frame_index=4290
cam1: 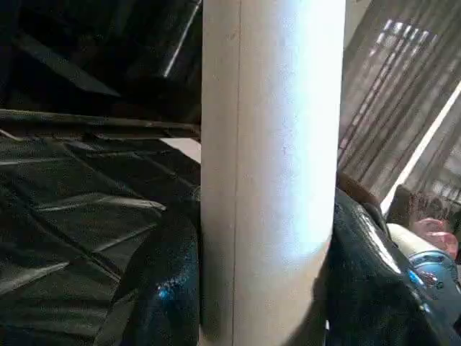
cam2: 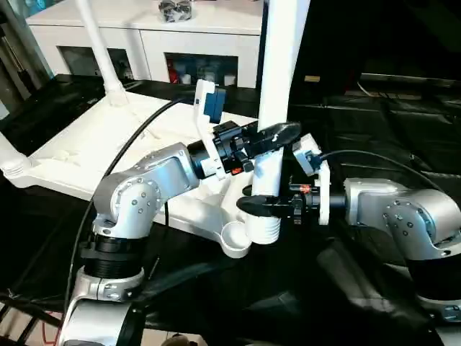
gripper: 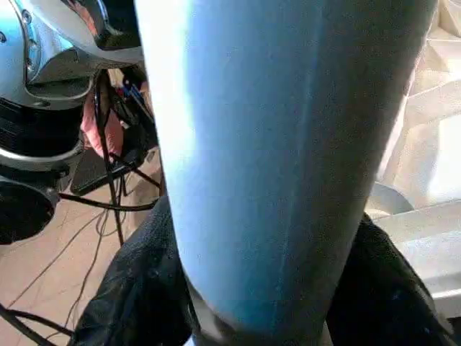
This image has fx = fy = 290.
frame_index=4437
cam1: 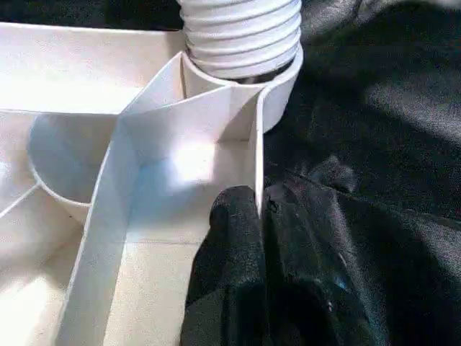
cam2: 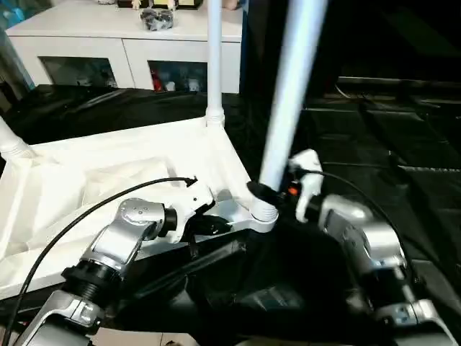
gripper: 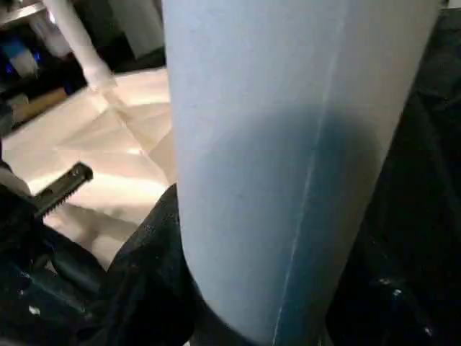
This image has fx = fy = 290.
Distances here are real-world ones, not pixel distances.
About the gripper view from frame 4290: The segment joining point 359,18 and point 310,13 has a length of 0.6 cm.
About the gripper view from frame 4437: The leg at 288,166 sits 4.7 cm from the camera.
